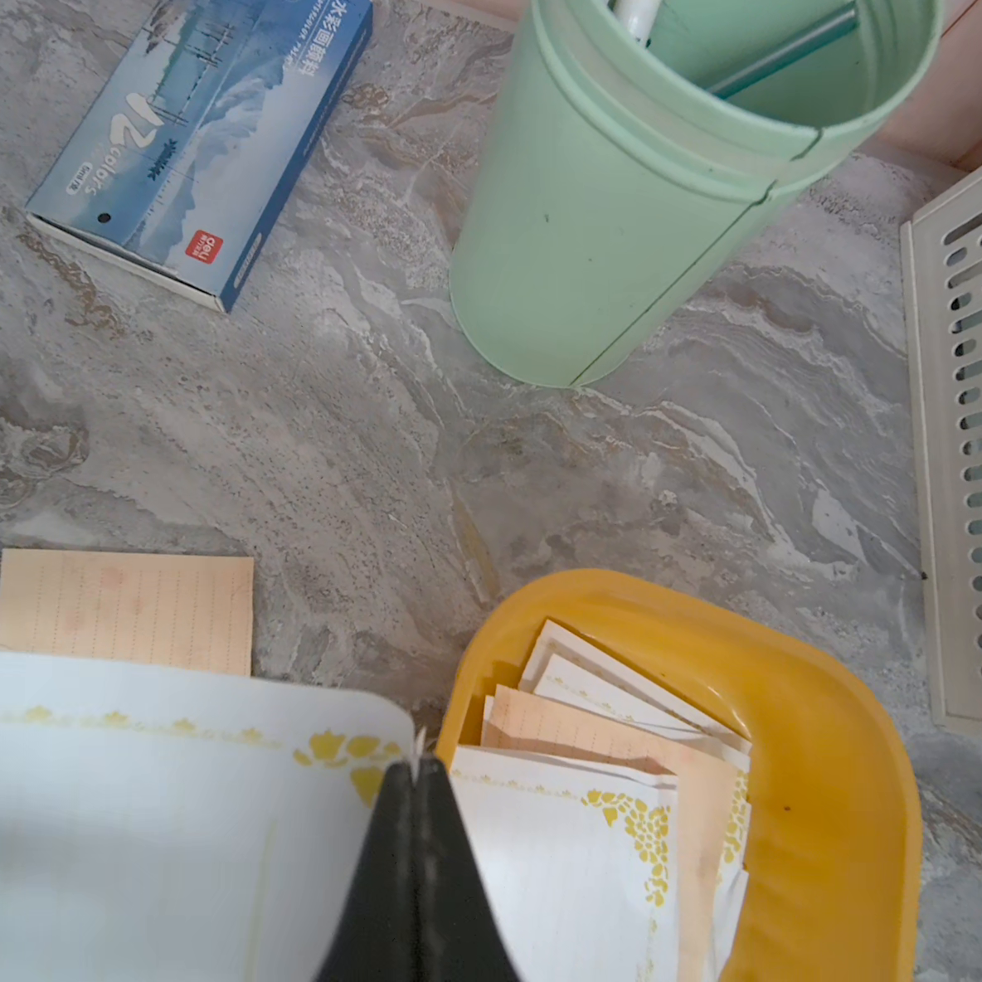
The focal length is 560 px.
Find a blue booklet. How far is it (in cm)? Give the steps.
Position in the image: (206, 133)
Edges: (116, 68), (304, 165)
Span in the image = sqrt((304 - 116)^2 + (165 - 68)^2) = 212 px
Actual span ≈ 10.5 cm
Distance from the camera = focal length * actual span / span in the image = 560 * 10.5 / 212 = 27.7 cm
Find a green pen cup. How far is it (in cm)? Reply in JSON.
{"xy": [628, 202], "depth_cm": 16.9}
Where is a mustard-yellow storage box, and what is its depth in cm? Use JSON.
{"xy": [843, 763], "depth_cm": 21.3}
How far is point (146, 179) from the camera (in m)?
0.272
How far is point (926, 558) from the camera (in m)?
0.279
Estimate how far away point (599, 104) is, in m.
0.150
